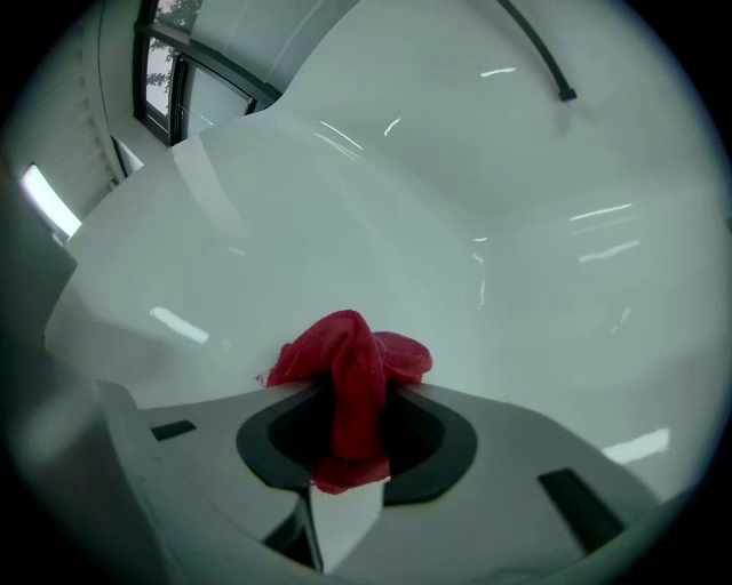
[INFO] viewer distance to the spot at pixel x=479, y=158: 17 centimeters
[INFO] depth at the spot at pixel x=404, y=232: 19 centimeters
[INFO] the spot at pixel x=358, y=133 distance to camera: 19 centimeters
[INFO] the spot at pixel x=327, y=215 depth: 17 centimeters
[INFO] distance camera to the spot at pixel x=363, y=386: 8 centimeters
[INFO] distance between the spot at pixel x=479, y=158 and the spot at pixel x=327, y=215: 21 centimeters
